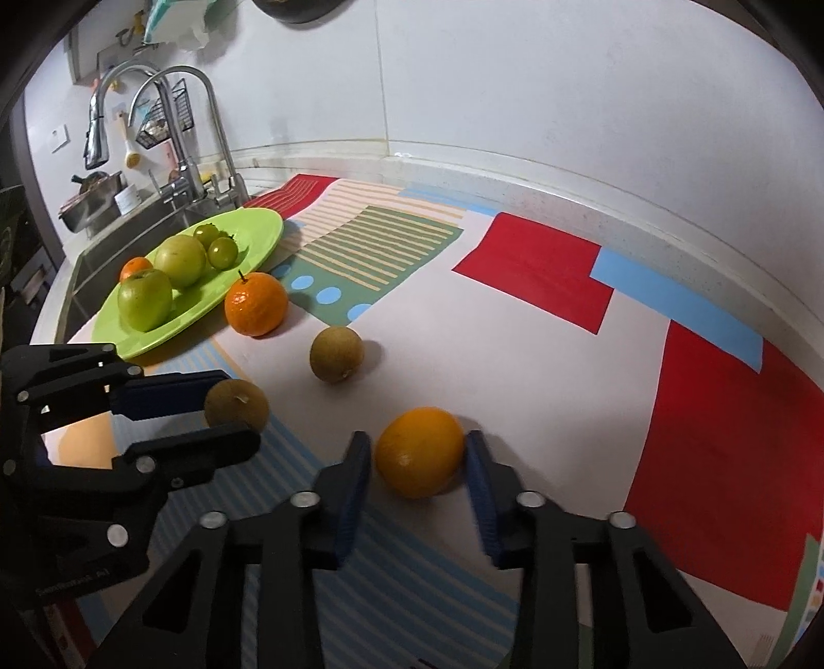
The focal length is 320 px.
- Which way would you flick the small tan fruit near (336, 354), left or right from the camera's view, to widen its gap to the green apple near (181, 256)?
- right
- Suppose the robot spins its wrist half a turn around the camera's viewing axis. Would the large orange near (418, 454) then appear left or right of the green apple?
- left
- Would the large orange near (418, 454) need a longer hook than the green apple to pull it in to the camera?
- no
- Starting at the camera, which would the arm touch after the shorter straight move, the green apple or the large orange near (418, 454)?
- the large orange
